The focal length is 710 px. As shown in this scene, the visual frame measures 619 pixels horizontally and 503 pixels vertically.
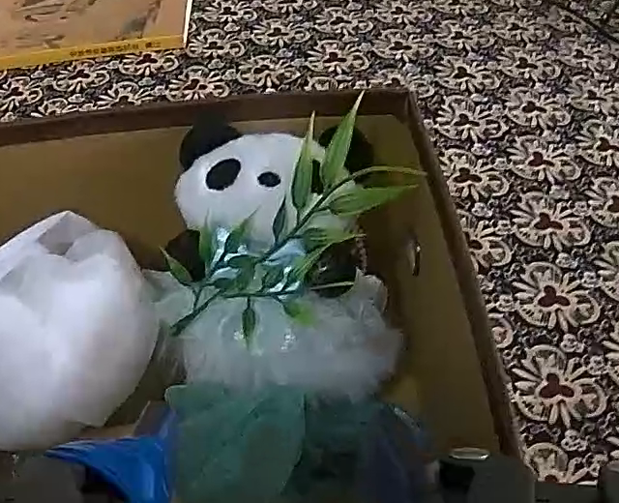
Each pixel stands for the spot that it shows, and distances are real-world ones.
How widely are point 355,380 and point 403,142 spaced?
0.297 feet

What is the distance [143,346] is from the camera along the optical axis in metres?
0.259

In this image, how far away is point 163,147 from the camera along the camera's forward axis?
0.910 feet

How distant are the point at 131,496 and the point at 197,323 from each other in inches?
6.77

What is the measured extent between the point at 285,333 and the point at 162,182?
8.2 centimetres

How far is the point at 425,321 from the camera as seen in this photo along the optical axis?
26.1 centimetres

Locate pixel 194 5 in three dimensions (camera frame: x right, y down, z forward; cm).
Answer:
(-8.9, -19.4, 54.2)

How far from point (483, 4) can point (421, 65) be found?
105 mm

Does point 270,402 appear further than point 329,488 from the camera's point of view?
No

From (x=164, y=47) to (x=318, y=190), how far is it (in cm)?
28.6

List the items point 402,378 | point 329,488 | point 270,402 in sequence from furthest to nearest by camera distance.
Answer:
point 402,378 > point 329,488 > point 270,402

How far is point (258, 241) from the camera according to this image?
10.25 inches

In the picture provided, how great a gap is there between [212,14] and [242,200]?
12.60 inches

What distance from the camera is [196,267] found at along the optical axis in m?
0.265

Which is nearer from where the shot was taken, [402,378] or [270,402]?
[270,402]

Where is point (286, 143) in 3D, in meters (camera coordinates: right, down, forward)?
(-0.008, -0.040, 0.269)

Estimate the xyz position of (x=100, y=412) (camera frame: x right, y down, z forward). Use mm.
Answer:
(-73, 57, 243)

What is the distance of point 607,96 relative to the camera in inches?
17.64

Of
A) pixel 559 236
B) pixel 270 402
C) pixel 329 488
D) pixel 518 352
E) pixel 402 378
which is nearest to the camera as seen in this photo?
pixel 270 402

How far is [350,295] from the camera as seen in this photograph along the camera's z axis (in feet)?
0.875

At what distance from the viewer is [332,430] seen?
25.7 centimetres

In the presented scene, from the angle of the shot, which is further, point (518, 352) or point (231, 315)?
point (518, 352)

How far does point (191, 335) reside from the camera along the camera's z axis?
26.0 cm
